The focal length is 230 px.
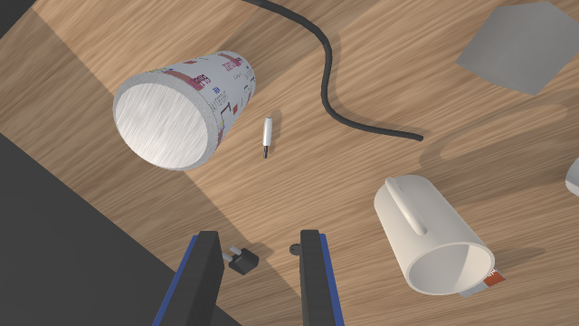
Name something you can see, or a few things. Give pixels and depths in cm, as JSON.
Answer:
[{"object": "plug", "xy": [267, 134], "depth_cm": 25.1}, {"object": "charger", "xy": [242, 260], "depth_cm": 34.1}, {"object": "key", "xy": [295, 249], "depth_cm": 34.8}, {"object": "cube", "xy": [522, 46], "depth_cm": 16.9}, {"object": "mug", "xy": [436, 233], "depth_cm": 20.5}, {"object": "can", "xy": [183, 109], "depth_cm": 11.1}]

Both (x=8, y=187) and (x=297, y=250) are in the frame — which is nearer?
(x=297, y=250)

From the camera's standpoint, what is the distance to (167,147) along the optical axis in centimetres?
12.1

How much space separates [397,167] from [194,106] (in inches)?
9.55

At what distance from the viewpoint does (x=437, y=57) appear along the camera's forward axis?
0.217 m

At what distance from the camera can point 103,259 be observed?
45.3 cm

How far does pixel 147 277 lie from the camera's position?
51.0cm

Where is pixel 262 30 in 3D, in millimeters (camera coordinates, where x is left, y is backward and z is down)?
(24, -211, -120)

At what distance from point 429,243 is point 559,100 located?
0.202 m

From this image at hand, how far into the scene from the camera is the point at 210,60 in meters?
0.159

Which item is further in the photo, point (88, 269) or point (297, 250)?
point (88, 269)

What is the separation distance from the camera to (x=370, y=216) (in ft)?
1.039

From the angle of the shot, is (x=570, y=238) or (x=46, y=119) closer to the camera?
(x=46, y=119)

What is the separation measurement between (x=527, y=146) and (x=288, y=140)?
267 mm

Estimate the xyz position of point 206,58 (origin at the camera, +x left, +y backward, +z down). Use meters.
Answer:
(0.057, -0.161, -0.072)

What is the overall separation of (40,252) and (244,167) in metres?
0.390

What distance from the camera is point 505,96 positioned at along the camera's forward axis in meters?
0.233

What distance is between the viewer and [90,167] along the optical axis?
0.953ft
